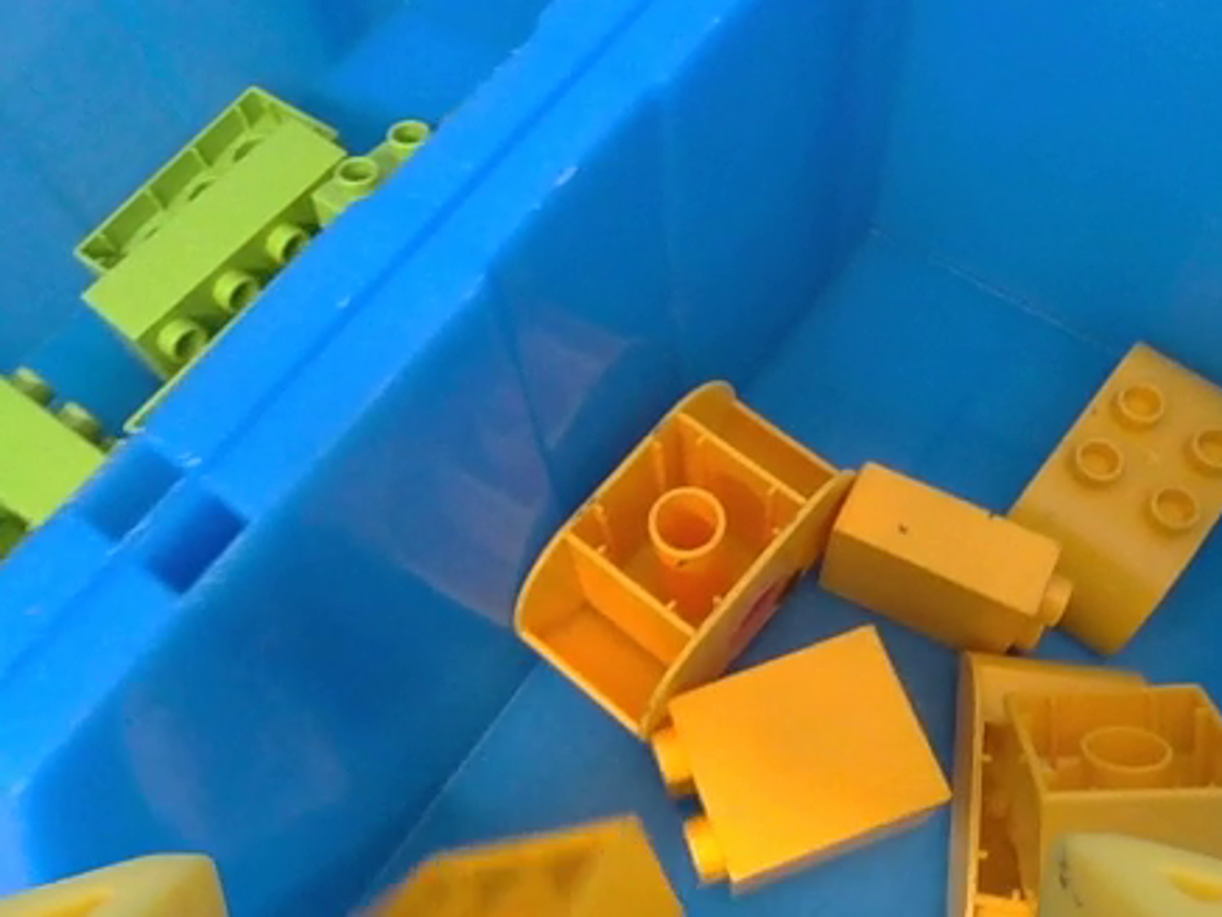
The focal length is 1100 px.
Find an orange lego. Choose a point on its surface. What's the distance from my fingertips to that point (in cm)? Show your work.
Where the fingertips would meet: pixel (631, 895), depth ≈ 9.3 cm
Orange lego: pixel (1159, 454), depth ≈ 21.5 cm
Ahead = object depth - fingertip depth = 21.5 - 9.3 = 12.2 cm
Right of the fingertips ≈ 10.6 cm
Down from the fingertips ≈ -4.1 cm
Distance = √(ahead² + right² + down²) = √(12.2² + 10.6² + (-4.1)²) = 16.7 cm
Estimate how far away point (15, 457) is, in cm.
21.9
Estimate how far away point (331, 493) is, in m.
0.132
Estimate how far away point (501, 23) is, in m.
0.289
